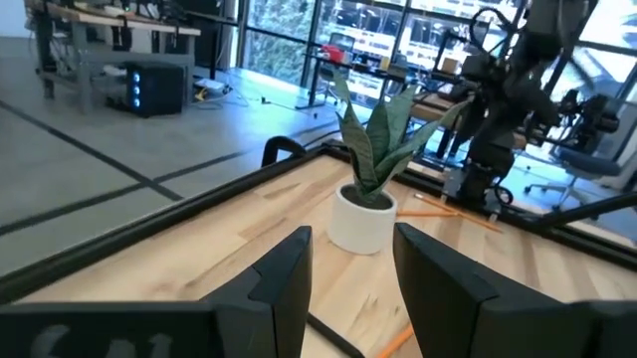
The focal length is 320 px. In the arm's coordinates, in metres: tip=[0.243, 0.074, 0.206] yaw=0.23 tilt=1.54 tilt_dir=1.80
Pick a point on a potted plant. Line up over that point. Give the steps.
Potted plant: at (363, 209)
Going straight down, the gripper lands: below the image
Error right in the image ≈ 0.079 m
Error up in the image ≈ 0.309 m
Image right, in the arm's axes = (cos(yaw), sin(yaw)) = (cos(0.23), sin(0.23)) = (0.974, 0.228)
Image up, in the arm's axes = (-sin(yaw), cos(yaw)) = (-0.228, 0.974)
Move = error right × image right + error up × image up = 0.079 × (0.974, 0.228) + 0.309 × (-0.228, 0.974) = (0.006, 0.319) m
Target = tip + move = (0.243, 0.074) + (0.006, 0.319) = (0.249, 0.393) m
Length of the move = √(0.006² + 0.319²) = 0.319 m
Lined up before the move (within 0.02 m)? 0.319 ≥ 0.02, so no
